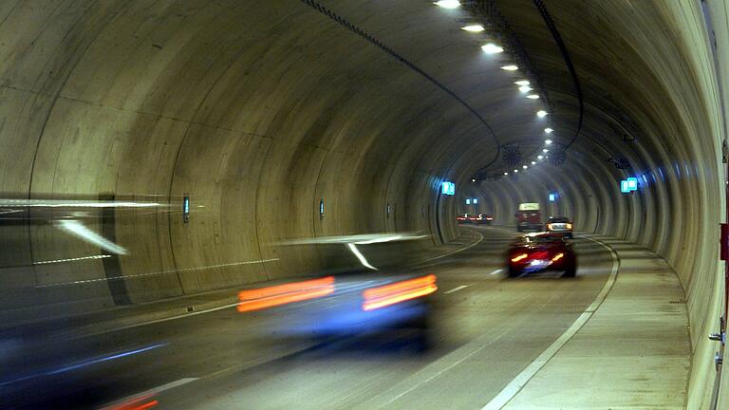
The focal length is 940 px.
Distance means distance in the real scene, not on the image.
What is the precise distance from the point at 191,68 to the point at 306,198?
39.6 ft

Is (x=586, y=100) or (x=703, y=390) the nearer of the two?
(x=703, y=390)

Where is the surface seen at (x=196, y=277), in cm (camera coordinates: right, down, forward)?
(-399, 173, 2238)

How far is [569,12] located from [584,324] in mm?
5915

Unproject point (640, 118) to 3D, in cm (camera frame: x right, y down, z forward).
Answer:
(789, -248, 2686)

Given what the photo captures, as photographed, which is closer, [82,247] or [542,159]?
[82,247]

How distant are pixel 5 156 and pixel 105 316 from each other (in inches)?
123

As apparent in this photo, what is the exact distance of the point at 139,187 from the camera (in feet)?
66.9

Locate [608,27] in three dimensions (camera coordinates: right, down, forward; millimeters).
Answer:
(4345, -3147, 16688)

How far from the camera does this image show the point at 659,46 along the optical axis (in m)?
13.7

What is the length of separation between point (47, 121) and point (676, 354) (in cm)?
1075

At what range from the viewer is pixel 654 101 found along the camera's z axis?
2100 centimetres

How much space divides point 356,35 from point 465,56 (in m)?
5.64

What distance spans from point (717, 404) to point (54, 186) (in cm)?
1333

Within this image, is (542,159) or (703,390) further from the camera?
(542,159)

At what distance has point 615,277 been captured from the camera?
27547mm

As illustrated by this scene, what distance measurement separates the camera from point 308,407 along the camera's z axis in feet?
31.7

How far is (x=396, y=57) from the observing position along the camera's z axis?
24.8 meters

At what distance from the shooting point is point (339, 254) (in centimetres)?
1786

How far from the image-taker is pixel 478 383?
11016 mm

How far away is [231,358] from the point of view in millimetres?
13156

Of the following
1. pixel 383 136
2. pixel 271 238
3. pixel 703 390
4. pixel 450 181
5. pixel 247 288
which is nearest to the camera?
pixel 703 390

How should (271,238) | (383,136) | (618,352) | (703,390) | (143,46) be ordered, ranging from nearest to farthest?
1. (703,390)
2. (618,352)
3. (143,46)
4. (271,238)
5. (383,136)
